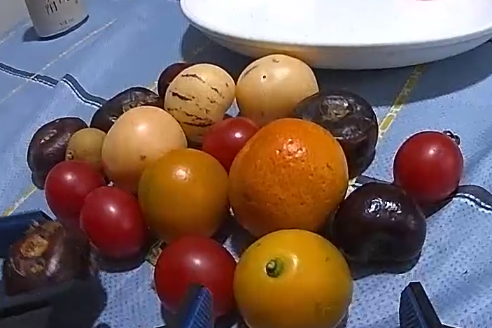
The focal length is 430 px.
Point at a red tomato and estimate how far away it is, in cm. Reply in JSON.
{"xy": [428, 163], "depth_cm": 16.4}
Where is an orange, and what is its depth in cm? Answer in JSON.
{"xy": [288, 175], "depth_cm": 14.5}
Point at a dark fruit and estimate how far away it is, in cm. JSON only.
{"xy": [342, 112], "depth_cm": 19.6}
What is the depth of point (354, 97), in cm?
20.3
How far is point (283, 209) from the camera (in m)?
0.14
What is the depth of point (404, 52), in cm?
21.5
